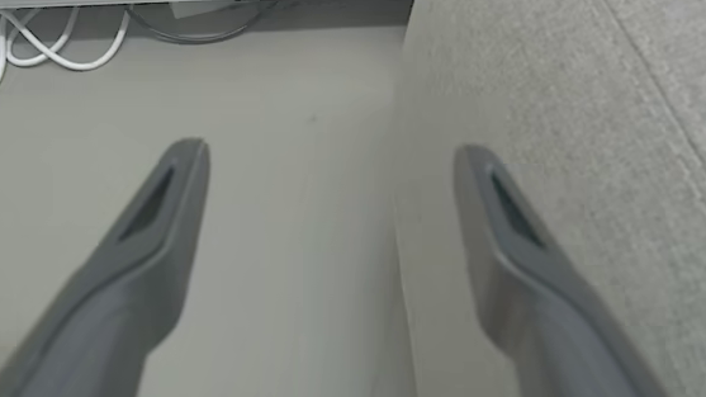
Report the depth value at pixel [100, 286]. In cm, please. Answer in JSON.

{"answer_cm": 7.6}

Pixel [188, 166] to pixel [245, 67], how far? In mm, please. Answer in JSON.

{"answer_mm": 577}

